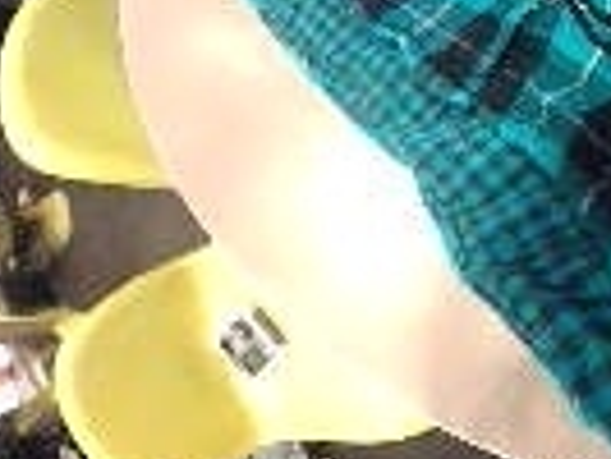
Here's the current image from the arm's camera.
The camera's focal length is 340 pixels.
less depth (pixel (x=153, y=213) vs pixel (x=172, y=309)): pixel (x=172, y=309)
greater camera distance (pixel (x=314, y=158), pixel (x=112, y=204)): pixel (x=112, y=204)
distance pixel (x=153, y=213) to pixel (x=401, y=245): 174 cm
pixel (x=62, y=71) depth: 43 cm
